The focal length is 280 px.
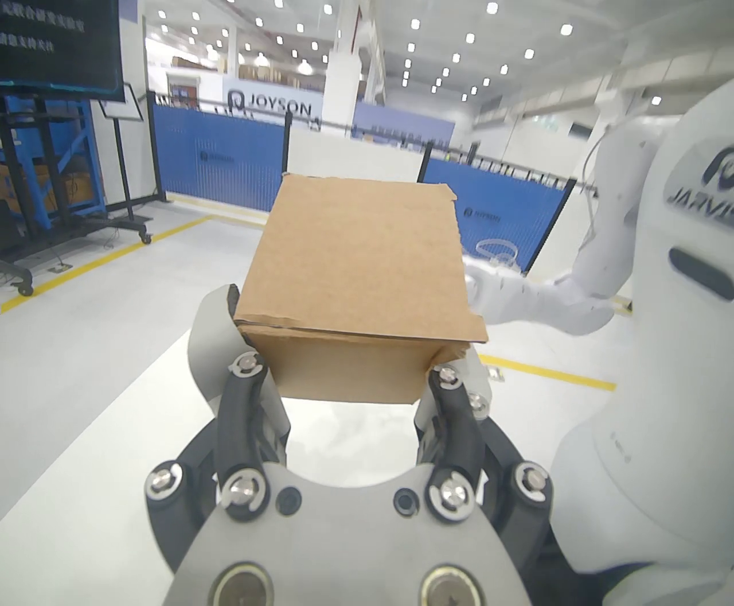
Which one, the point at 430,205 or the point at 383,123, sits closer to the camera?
the point at 430,205

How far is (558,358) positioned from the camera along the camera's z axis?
1.940m

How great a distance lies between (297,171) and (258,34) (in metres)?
4.468

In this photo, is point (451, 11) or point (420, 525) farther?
point (451, 11)

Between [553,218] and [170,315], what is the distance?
11.799ft

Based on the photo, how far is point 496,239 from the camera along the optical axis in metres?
3.026

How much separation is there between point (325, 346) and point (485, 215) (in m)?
3.316

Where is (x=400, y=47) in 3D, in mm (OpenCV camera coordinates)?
(1028, -5368, 5381)

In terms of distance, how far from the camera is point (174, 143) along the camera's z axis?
2.901 meters

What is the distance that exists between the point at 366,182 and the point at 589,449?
46.4 centimetres

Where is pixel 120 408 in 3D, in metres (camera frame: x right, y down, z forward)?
(-0.395, 0.172, 0.448)

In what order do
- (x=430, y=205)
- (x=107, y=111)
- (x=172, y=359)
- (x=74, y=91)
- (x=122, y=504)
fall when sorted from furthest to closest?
(x=107, y=111), (x=74, y=91), (x=172, y=359), (x=122, y=504), (x=430, y=205)

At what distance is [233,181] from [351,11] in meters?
3.658

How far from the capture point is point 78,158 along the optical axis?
222.4 centimetres

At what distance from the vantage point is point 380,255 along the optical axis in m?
0.103

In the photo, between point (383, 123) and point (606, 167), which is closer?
point (606, 167)

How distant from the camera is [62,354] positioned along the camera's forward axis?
120.3 centimetres

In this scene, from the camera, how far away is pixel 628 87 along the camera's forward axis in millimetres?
3711

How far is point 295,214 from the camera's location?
112mm

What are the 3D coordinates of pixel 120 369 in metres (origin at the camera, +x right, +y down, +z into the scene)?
(-1.065, 0.284, 1.216)

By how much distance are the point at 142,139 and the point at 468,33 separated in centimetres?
558.9

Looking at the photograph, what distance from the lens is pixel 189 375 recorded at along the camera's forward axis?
0.542 metres

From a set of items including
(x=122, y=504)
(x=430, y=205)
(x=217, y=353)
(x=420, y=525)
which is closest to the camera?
(x=420, y=525)
